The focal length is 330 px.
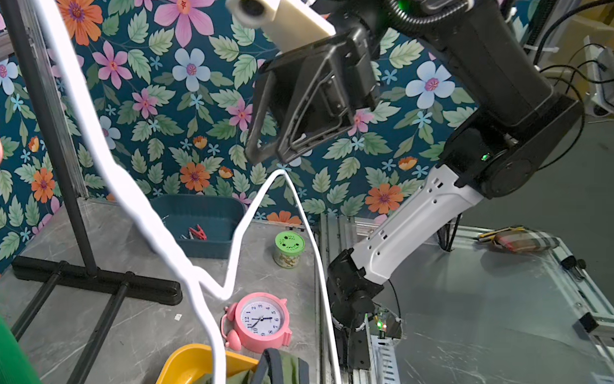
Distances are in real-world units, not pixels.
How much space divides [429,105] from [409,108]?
0.124 feet

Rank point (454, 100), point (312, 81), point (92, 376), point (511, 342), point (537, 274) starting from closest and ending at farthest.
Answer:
point (312, 81)
point (92, 376)
point (511, 342)
point (454, 100)
point (537, 274)

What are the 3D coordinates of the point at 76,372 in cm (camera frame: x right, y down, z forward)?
(-40.3, 29.9, 48.6)

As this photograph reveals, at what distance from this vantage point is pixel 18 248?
688 mm

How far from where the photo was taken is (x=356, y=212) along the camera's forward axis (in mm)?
983

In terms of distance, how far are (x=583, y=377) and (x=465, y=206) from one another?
0.44 m

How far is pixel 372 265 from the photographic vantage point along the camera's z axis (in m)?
0.60

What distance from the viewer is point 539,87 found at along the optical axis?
0.46 metres

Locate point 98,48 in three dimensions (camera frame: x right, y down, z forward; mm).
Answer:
(-489, -320, 729)

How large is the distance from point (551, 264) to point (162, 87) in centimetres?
103.2

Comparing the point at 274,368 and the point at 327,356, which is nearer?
the point at 274,368

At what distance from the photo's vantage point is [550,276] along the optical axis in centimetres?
92.8

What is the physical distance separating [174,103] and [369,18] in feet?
1.97

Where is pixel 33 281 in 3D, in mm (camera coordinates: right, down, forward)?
(-613, 186, 617)

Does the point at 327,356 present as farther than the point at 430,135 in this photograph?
No

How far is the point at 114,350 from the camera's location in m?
0.54

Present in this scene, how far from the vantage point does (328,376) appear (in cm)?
59.9

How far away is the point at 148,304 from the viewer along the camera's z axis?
0.64m

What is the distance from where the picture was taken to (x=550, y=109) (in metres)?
0.48

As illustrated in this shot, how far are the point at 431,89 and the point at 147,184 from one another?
0.75 metres

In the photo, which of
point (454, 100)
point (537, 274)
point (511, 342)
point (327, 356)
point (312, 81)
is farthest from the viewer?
point (537, 274)

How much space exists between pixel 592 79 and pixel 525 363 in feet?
1.75

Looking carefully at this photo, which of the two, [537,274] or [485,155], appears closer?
[485,155]
